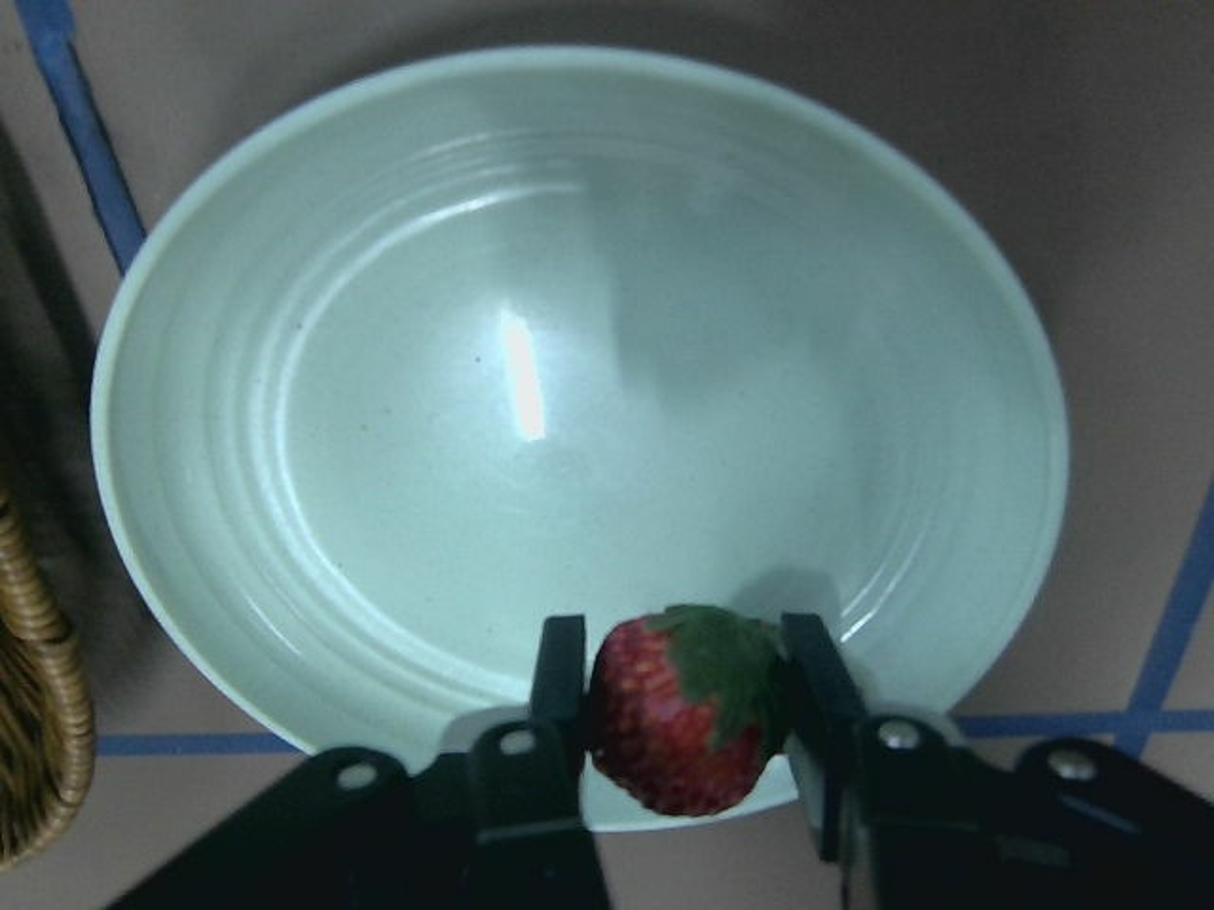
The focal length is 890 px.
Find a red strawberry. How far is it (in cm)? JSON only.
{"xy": [685, 706], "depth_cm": 13.7}
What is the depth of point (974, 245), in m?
0.15
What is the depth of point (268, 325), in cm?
17.7
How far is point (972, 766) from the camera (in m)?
0.10
